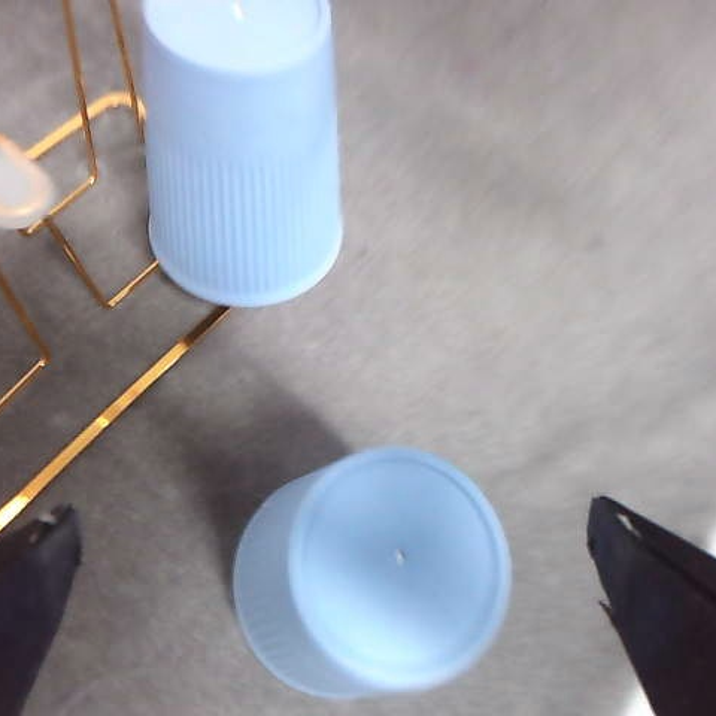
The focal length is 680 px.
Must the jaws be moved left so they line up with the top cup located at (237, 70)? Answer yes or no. yes
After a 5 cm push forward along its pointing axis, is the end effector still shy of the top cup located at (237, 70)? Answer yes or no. yes
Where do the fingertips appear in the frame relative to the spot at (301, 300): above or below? below
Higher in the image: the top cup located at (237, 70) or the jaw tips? the top cup located at (237, 70)
